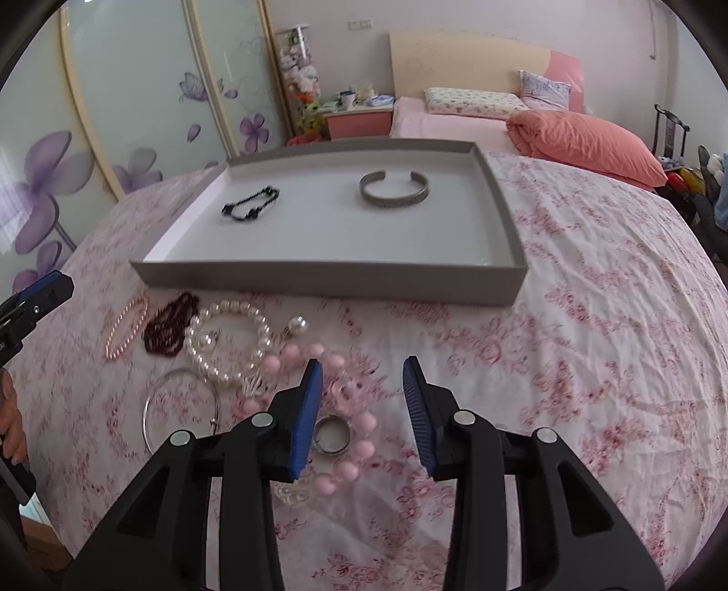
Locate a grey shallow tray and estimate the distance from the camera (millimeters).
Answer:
(328, 279), 169 millimeters

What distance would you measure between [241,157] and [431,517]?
415 millimetres

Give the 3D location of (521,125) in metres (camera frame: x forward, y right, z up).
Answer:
(0.946, 0.710, 0.766)

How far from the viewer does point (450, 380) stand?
0.139 meters

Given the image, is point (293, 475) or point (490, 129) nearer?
point (293, 475)

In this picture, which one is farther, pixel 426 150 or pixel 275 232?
pixel 426 150

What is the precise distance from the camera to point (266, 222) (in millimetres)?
253

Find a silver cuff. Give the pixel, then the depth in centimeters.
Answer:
(394, 189), 26.1 centimeters

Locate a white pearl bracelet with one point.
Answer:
(230, 343)

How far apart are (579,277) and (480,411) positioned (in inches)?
5.37

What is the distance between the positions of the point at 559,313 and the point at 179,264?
274mm

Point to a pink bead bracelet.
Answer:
(365, 450)

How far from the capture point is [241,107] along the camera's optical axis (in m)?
1.338

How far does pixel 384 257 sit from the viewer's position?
0.202 m

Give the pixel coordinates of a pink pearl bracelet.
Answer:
[124,328]

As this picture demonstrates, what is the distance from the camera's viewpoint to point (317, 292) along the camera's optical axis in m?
0.181

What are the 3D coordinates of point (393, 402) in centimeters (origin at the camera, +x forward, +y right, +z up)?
(13.6, 1.5, -5.5)

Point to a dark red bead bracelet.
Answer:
[170,326]

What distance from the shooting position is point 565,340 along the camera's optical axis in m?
0.140

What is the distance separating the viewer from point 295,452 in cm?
6.7

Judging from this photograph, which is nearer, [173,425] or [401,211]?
[173,425]

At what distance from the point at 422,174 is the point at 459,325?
17.1 cm

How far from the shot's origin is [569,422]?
0.358 feet
